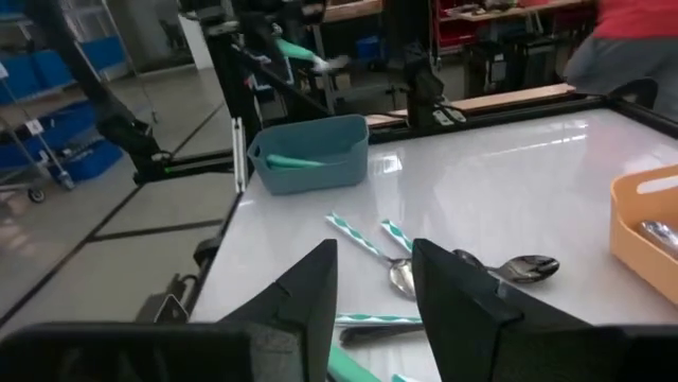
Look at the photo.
### Teleop check — nudging the hand 9.4 cm forward, would it still be short of the spoon at 400,277? (Y/N)
Y

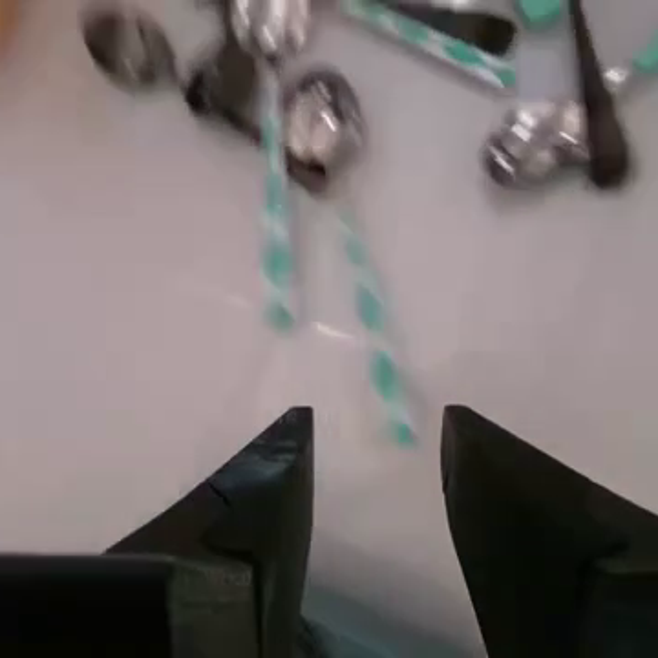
### Teleop check — nudging the hand 25 cm forward, would it still be short of the black spoon at 609,165? (Y/N)
N

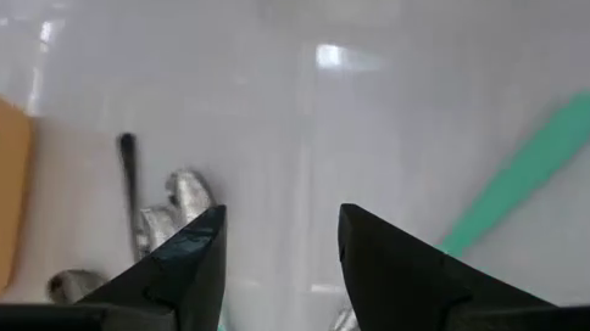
### Teleop check — nudging the hand 4 cm forward, would it still be short of the teal handle at 547,150? (Y/N)
Y

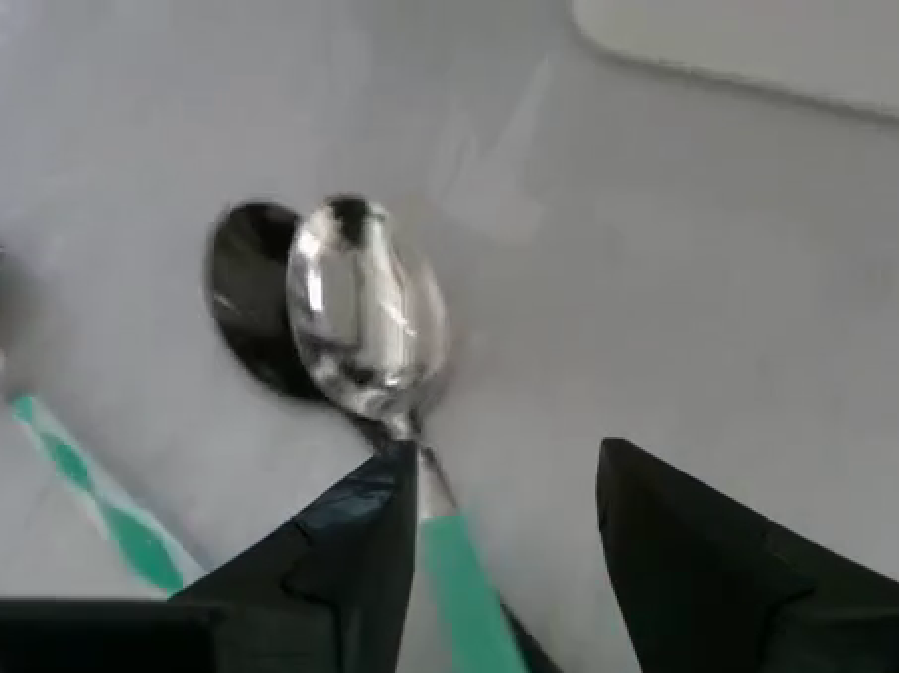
### Teleop check — nudging the hand 20 cm forward, would it still be short of the black spoon at 253,237? (Y/N)
N

